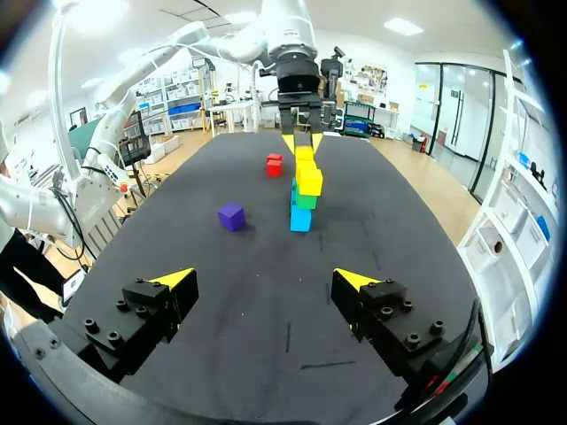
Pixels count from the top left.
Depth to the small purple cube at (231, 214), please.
281 millimetres

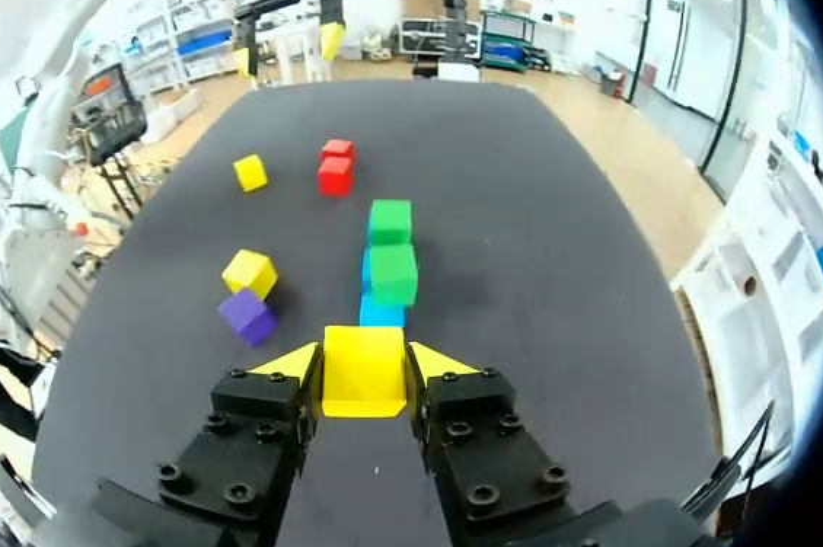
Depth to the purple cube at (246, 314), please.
205 millimetres

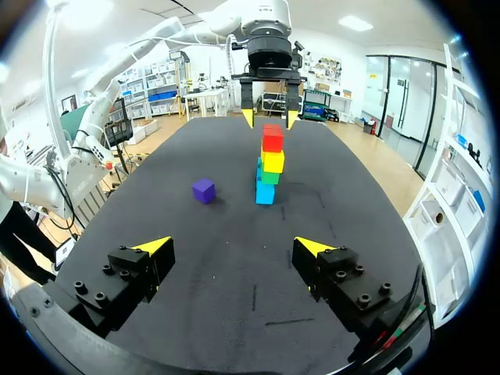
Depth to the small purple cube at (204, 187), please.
285 millimetres

